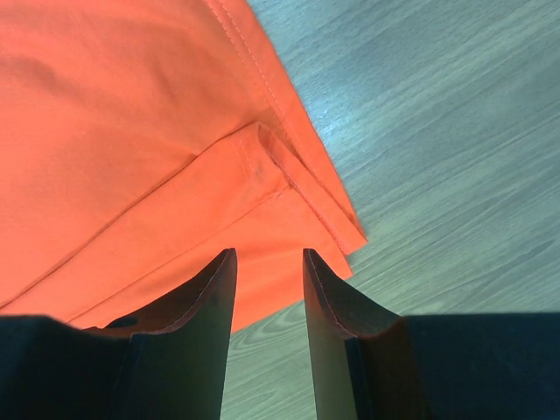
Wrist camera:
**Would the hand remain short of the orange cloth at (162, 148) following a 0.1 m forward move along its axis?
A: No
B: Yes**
A

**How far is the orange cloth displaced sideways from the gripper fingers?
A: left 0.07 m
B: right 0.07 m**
A

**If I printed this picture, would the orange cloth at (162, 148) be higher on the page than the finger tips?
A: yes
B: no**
A

